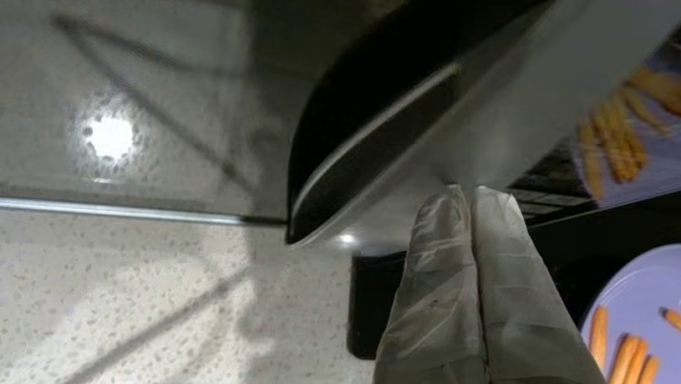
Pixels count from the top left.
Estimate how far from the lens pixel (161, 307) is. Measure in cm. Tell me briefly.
Pixel (161, 307) appears at a camera distance of 31.2 centimeters.
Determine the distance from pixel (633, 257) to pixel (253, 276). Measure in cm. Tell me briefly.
The distance separating pixel (633, 257) and pixel (253, 276) is roughly 28.5 centimeters.
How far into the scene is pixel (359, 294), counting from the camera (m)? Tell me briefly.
Pixel (359, 294) is at a depth of 0.338 meters.
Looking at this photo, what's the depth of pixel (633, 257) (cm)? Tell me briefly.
The range from the camera to pixel (633, 257) is 39.4 centimeters.
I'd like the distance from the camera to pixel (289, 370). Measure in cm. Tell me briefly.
Seen from the camera, pixel (289, 370) lies at a depth of 32.1 centimeters.
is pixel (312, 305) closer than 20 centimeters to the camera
no
